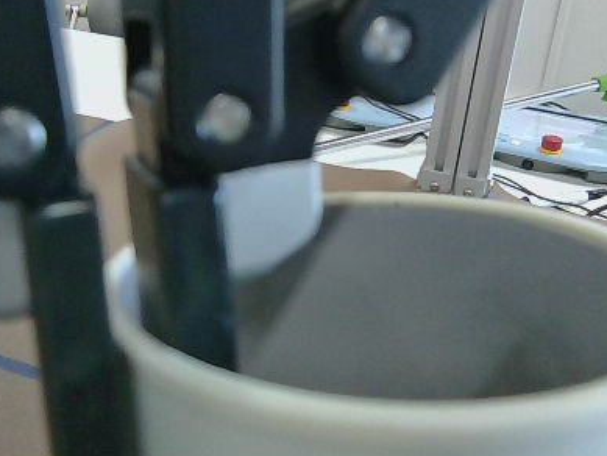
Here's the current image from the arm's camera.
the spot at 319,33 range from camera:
0.089 m
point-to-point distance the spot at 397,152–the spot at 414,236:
0.923 m
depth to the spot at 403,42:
0.088 m
